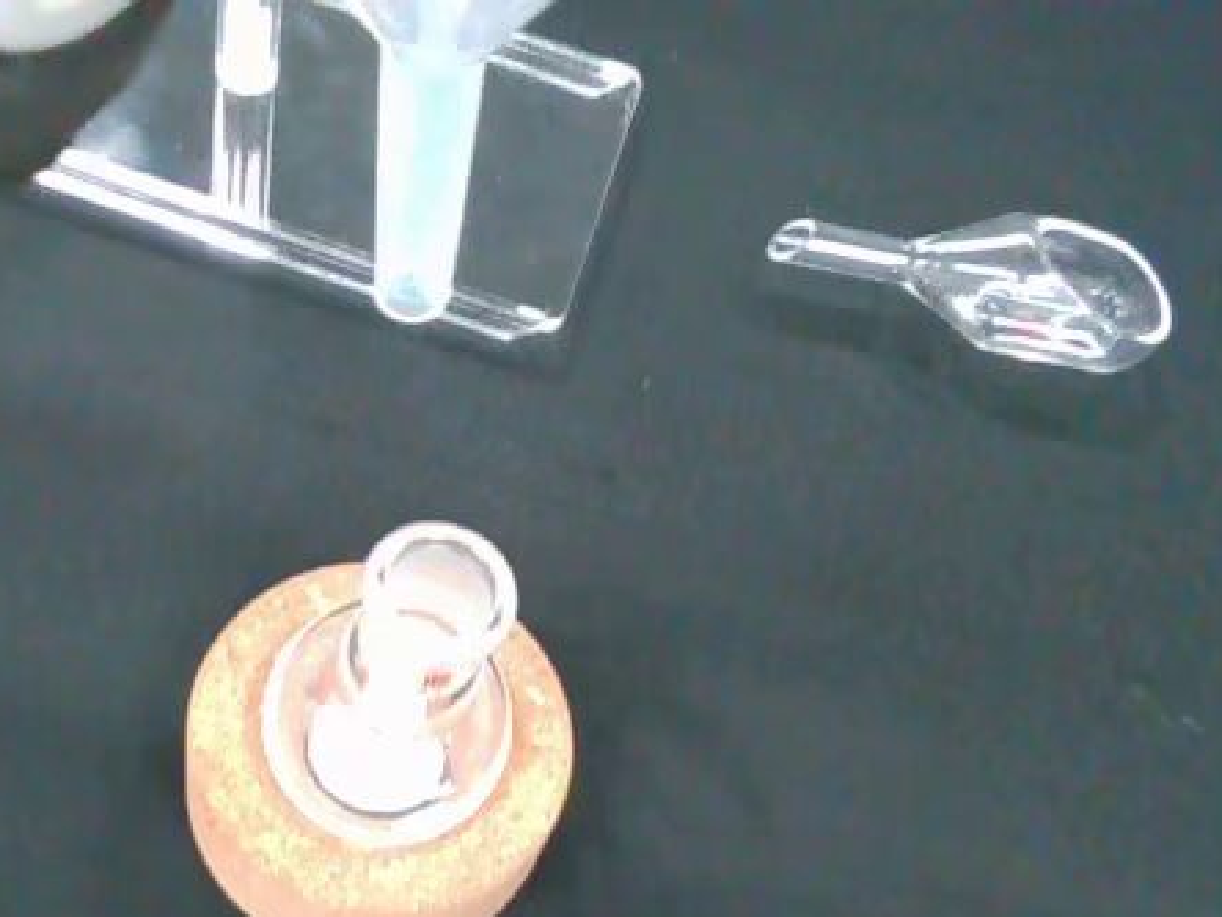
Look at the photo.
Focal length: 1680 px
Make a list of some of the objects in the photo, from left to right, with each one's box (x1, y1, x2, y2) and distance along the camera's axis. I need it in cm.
clear pear-shaped glass flask: [261, 523, 517, 848], 32.1 cm
clear pear-shaped glass flask: [768, 212, 1172, 375], 44.9 cm

